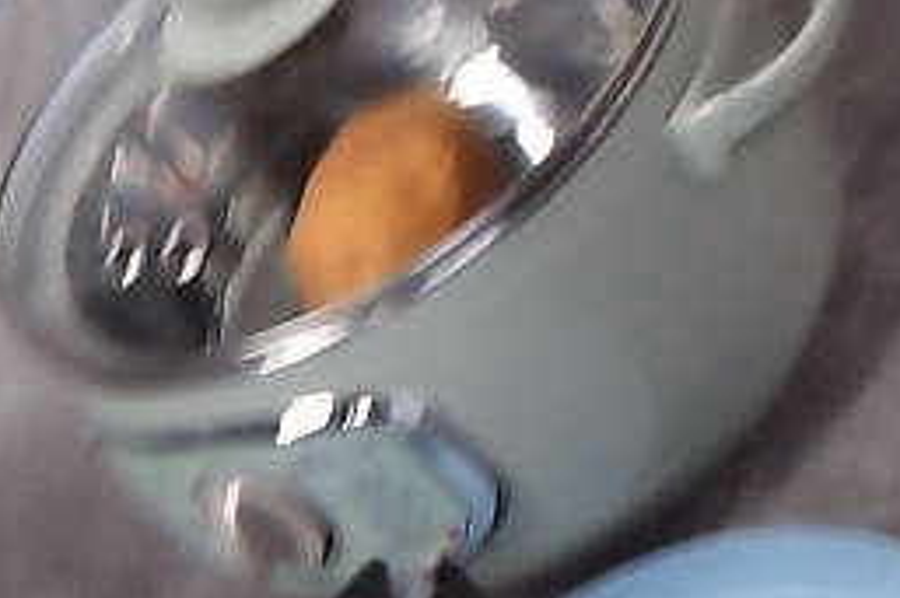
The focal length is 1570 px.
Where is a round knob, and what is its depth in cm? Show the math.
Pixel: (267, 526)
Opposite edges: (215, 524), (330, 524)
Span in the image = 330 - 215 = 115 px
True span ≈ 3.2 cm
Depth = focal length × true span / span in the image = 1570 × 3.2 / 115 = 43.7 cm
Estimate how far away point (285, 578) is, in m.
0.442
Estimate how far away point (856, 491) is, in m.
0.439
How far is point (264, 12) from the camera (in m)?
0.446
